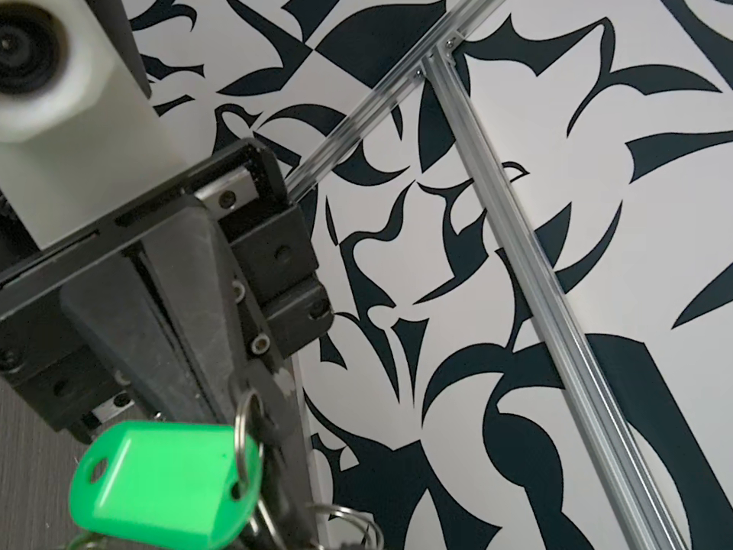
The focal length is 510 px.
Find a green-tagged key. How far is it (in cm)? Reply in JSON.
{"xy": [158, 491], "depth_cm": 9.5}
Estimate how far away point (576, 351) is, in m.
0.52
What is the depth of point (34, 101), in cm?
10.9
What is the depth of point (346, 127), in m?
0.89
